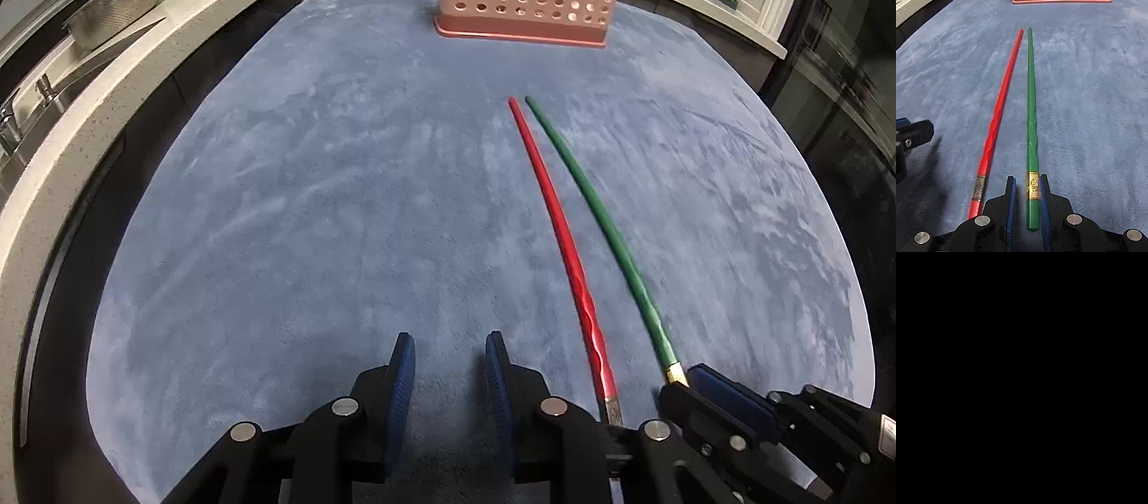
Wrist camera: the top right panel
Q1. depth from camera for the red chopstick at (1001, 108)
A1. 173mm

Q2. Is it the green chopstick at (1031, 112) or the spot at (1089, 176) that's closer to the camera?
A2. the spot at (1089, 176)

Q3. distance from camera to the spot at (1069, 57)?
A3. 201mm

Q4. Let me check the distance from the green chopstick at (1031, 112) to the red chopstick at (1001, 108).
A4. 29mm

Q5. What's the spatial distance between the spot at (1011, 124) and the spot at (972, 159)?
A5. 43mm

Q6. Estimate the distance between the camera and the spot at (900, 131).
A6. 119mm

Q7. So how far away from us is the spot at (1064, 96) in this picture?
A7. 170mm

